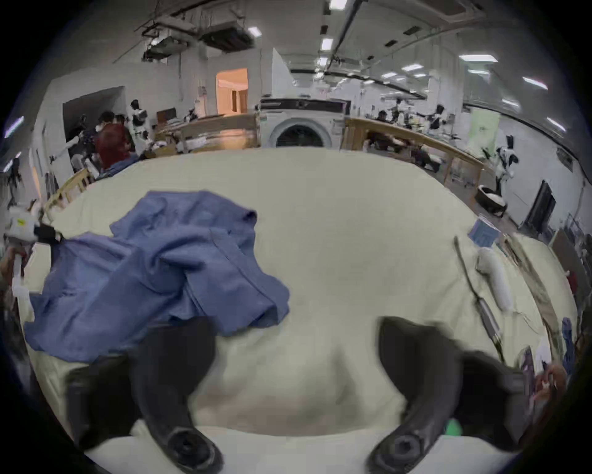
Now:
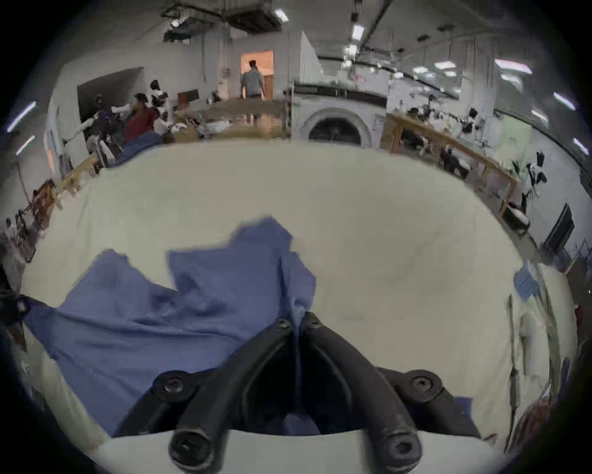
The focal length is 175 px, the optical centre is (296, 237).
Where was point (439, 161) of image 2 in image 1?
[410, 158]
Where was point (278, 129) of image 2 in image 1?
[251, 141]
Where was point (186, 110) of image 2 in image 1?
[165, 128]
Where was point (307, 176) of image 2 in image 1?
[263, 170]
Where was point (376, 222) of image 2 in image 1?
[312, 192]
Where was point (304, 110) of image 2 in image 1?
[270, 122]
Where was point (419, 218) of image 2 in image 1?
[353, 188]
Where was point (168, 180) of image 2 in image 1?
[156, 183]
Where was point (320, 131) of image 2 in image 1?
[288, 139]
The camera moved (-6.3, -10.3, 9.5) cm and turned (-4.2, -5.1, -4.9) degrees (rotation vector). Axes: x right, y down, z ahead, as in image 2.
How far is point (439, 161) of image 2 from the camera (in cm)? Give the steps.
Same point in image 1: (410, 158)
Lens distortion: too large to triangulate
Depth ≈ 281.3 cm
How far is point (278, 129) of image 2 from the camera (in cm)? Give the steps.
Same point in image 1: (251, 141)
Lens distortion: too large to triangulate
Depth ≈ 135.0 cm
